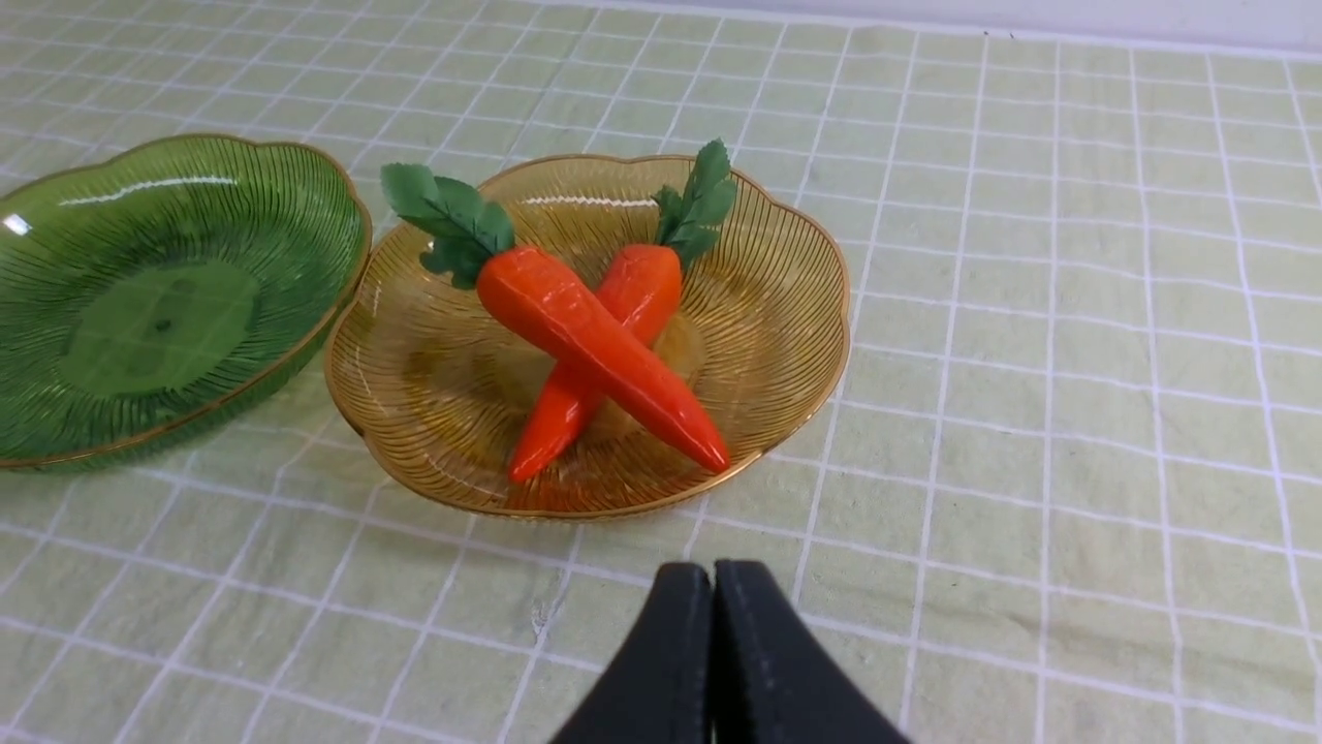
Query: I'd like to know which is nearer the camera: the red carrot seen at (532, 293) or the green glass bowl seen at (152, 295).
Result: The red carrot
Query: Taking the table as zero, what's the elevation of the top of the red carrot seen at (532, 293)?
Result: Around 98 mm
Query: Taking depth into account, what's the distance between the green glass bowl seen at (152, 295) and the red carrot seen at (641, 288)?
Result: Around 295 mm
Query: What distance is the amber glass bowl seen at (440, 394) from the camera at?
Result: Around 472 mm
